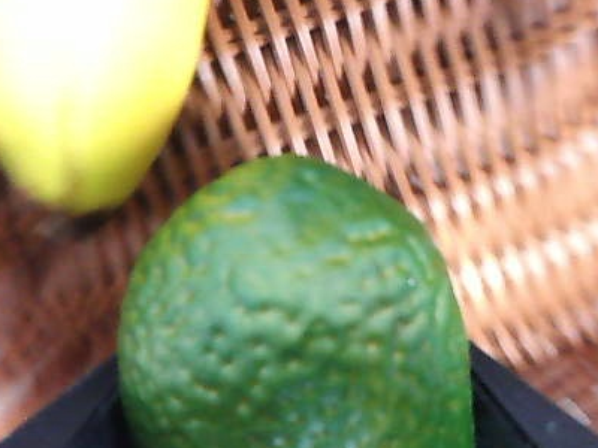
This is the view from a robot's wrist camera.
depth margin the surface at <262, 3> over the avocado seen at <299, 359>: 57 millimetres.
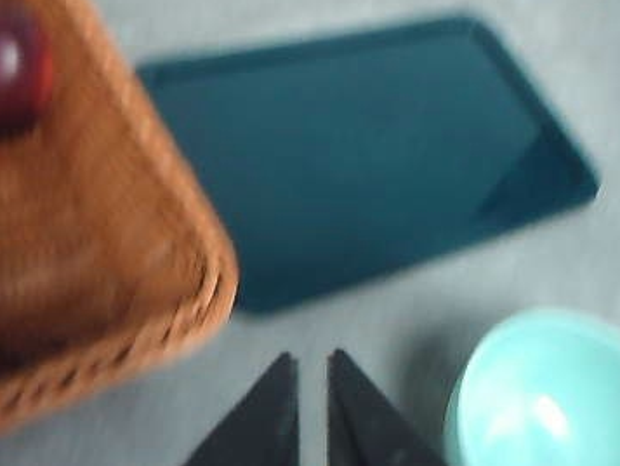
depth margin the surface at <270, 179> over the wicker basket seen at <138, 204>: 76 millimetres.
